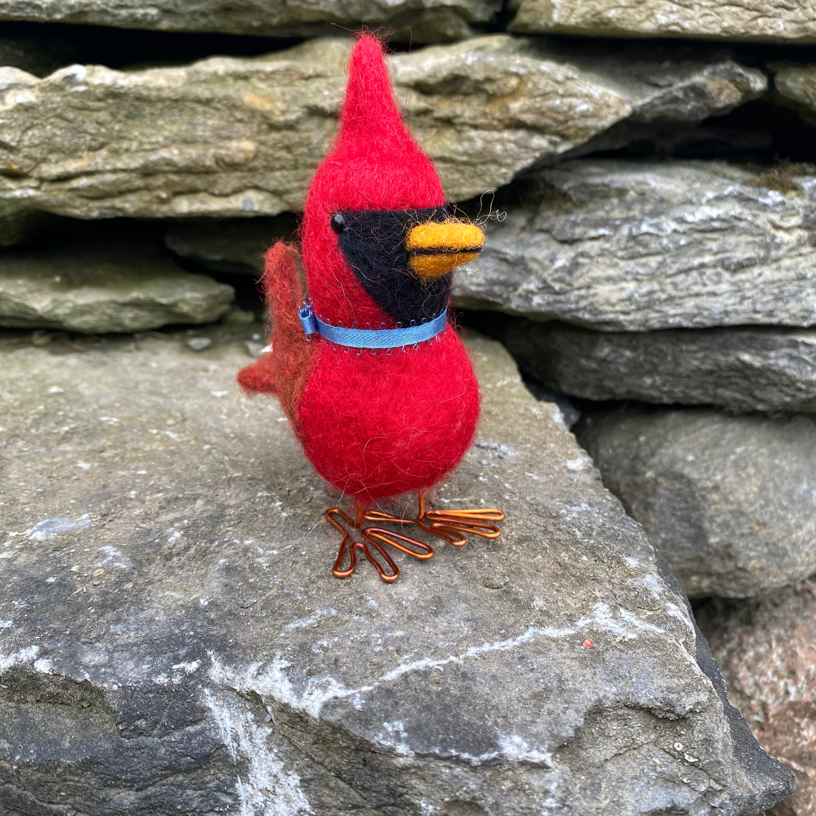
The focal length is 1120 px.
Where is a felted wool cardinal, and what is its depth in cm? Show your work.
Pixel: (373, 328)
Opposite edges: (361, 38), (389, 581)
Span in the image = √((389 − 361)² + (581 − 38)²) = 544 px
Physical span ≈ 12.3 cm
Depth = focal length × physical span / span in the image = 1120 × 12.3 / 544 = 25.3 cm
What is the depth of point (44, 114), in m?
0.339
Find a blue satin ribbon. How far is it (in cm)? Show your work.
Pixel: (370, 334)
Opposite edges: (303, 329), (441, 332)
Span in the image = √((441 − 303)² + (332 − 329)²) = 138 px
Physical span ≈ 3.1 cm
Depth = focal length × physical span / span in the image = 1120 × 3.1 / 138 = 25.2 cm
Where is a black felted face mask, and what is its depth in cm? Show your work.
Pixel: (392, 261)
Opposite edges: (357, 210), (430, 319)
Span in the image = √((430 − 357)² + (319 − 210)²) = 131 px
Physical span ≈ 2.8 cm
Depth = focal length × physical span / span in the image = 1120 × 2.8 / 131 = 23.9 cm
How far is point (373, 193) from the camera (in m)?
0.242
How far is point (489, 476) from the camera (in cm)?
31.3
